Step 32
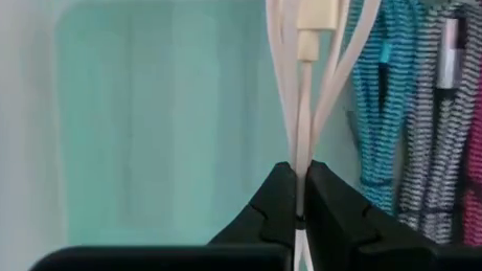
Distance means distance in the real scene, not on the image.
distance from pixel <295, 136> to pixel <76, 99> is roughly 0.147 meters
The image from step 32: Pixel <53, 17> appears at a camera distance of 0.191 meters.
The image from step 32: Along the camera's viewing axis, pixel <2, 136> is 0.216 meters out.
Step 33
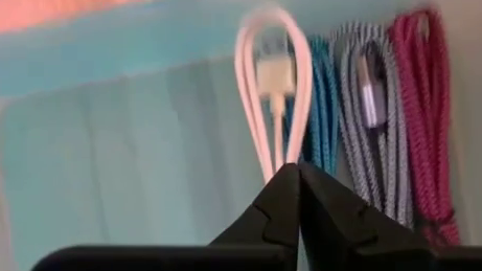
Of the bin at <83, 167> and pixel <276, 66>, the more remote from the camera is the bin at <83, 167>.
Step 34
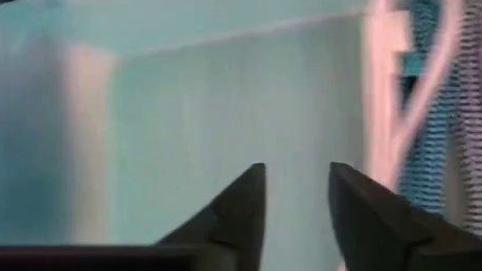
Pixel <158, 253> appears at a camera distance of 0.037 meters.
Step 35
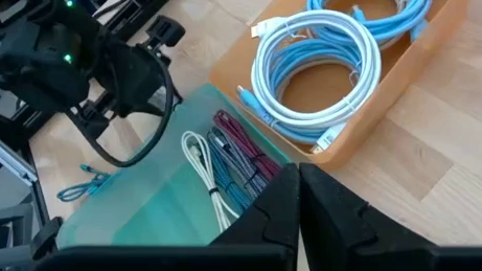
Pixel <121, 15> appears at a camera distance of 0.672 meters.
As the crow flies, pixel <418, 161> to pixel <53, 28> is 0.368 meters.
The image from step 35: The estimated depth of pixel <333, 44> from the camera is 0.369 meters.
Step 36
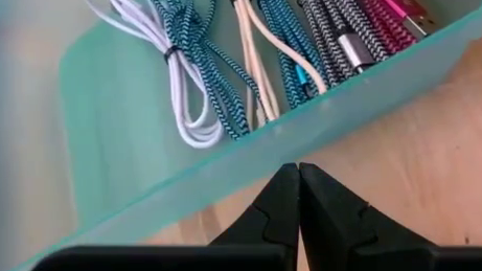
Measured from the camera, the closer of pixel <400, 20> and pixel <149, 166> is pixel <400, 20>.
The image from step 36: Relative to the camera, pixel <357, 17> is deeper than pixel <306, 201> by 0.073 meters.
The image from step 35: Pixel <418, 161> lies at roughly 0.318 meters from the camera.
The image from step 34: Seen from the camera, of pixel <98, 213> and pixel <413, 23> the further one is pixel <98, 213>.
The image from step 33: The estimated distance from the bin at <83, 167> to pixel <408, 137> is 0.161 meters.
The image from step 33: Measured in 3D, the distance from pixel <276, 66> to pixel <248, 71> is 0.013 meters.
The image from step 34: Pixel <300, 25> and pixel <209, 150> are 0.089 meters apart.
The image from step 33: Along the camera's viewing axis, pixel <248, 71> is 0.145 meters out.
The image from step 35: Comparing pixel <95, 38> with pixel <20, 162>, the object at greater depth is pixel <20, 162>.
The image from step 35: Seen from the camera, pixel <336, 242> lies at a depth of 0.067 meters.
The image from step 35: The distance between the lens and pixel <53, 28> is 0.325 meters.
